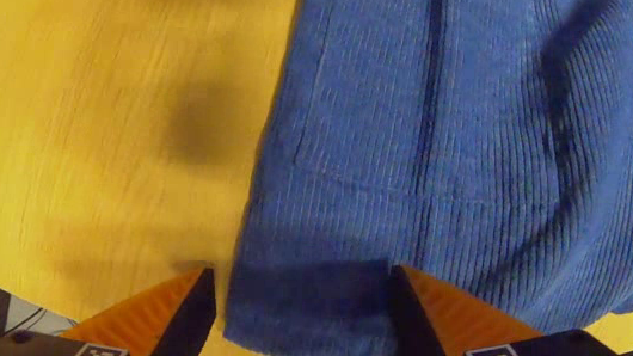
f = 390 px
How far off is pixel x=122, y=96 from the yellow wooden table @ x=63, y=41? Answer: I get 0.050 m.
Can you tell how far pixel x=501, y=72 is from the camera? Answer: It's roughly 0.150 m from the lens.
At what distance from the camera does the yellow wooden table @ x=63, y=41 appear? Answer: The depth is 0.140 m.
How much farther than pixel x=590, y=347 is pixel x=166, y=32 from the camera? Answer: It's 0.076 m farther away.
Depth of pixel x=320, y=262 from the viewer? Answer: I'd estimate 0.138 m.
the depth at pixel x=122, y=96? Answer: I'd estimate 0.141 m.
